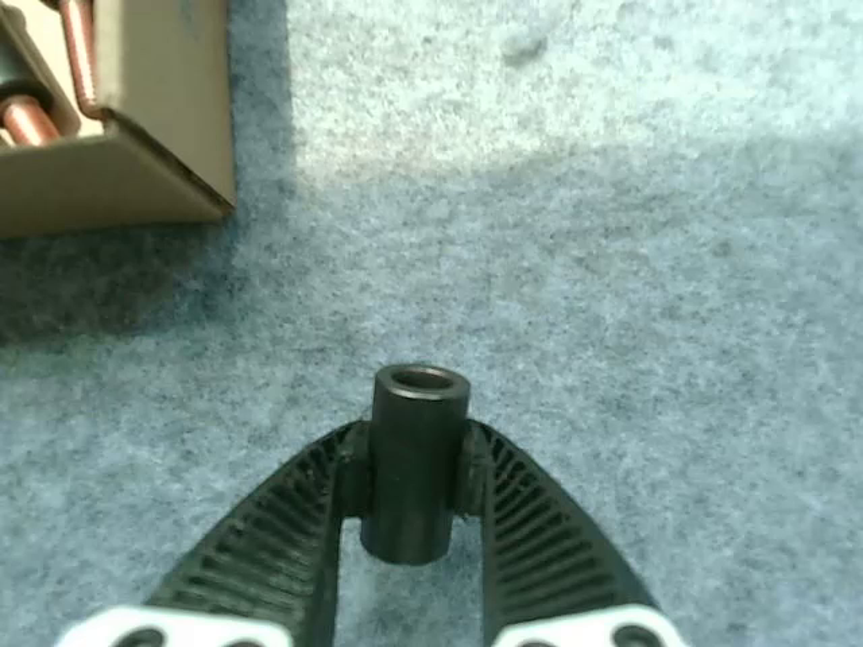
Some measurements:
Q1. What's the actual width across the sleeve?
A1. 0.7 inches

Q2. Please tell me how long the sleeve is.
A2. 1.5 inches

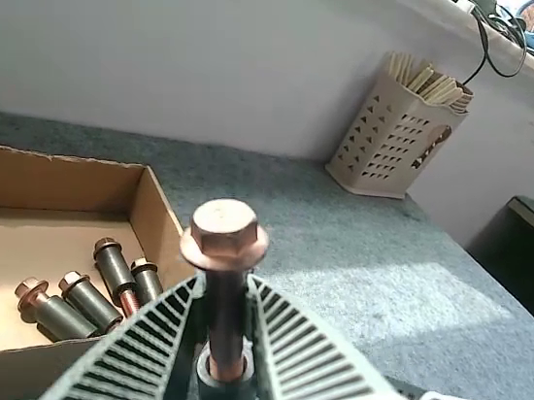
Q3. What's the actual width across the beige perforated holder?
A3. 4.8 inches

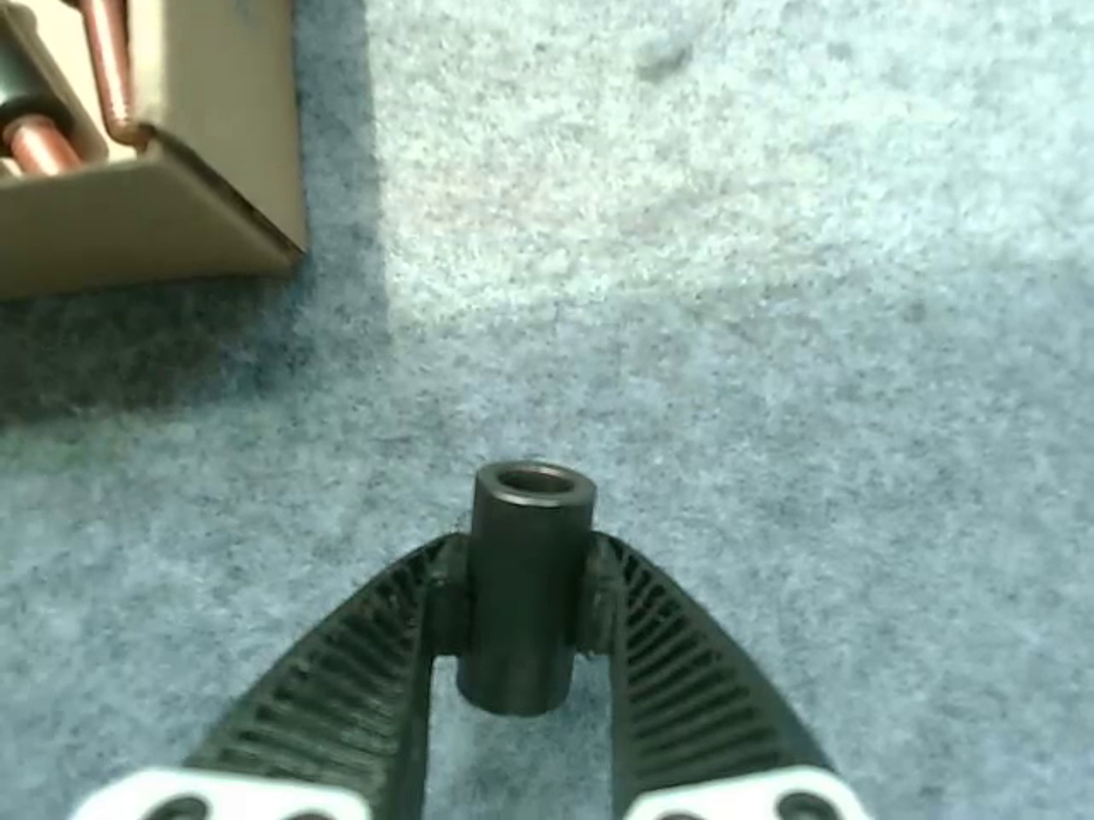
Q4. What's the actual width across the dark sleeve?
A4. 0.7 inches

